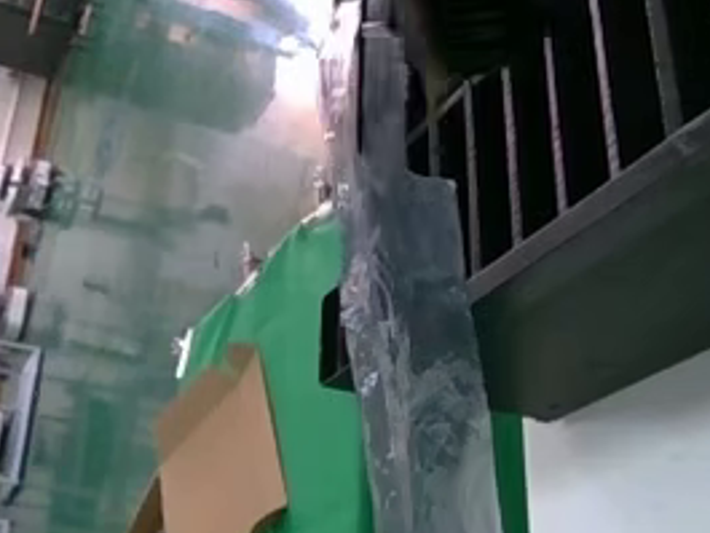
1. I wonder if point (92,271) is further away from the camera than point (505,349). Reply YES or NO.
YES
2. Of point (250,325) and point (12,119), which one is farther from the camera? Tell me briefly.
Probably point (12,119).
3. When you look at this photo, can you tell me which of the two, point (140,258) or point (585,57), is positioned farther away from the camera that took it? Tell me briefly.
Point (140,258) is more distant.
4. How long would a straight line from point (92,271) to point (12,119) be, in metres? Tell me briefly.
That's roughly 2.75 m.
